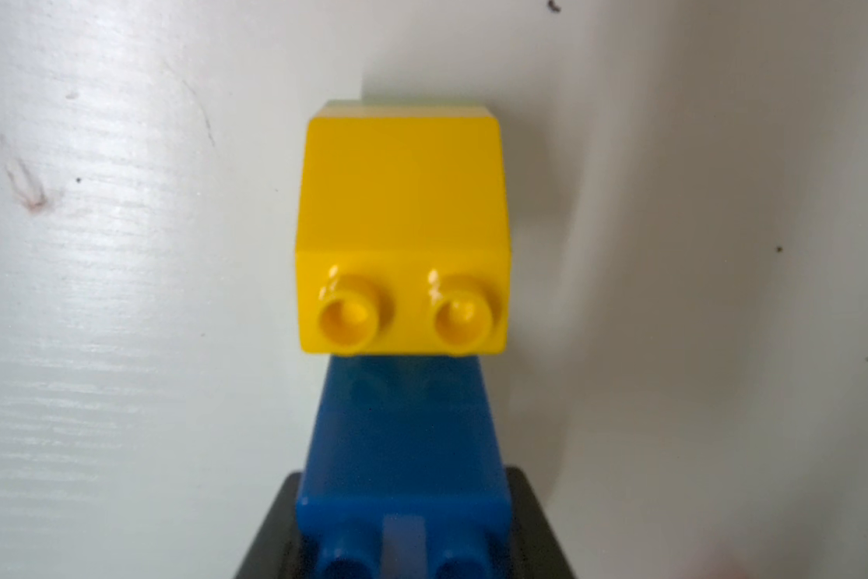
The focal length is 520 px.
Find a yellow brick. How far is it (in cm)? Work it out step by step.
Pixel: (403, 220)
Edge pixels: (298, 228), (508, 230)
Apparent size = √((508 - 298)² + (230 - 228)²) = 210 px
Real size ≈ 3.4 cm
Distance = focal length · real size / apparent size = 520 · 3.4 / 210 = 8.4 cm
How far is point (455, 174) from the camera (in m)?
0.09
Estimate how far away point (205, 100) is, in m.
0.11
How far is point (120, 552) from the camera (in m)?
0.15
